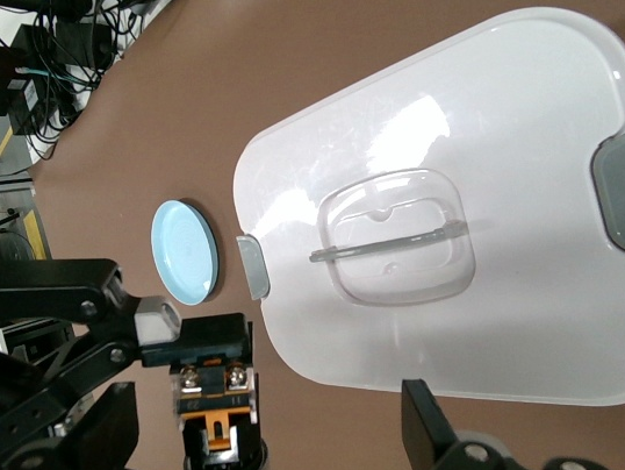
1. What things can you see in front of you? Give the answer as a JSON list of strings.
["large white plastic lid", "small plate", "black cables", "black robot arm parts"]
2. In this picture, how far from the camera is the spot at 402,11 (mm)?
460 mm
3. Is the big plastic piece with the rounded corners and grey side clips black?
No, it's white.
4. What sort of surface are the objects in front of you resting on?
They are resting on a plain brown surface.
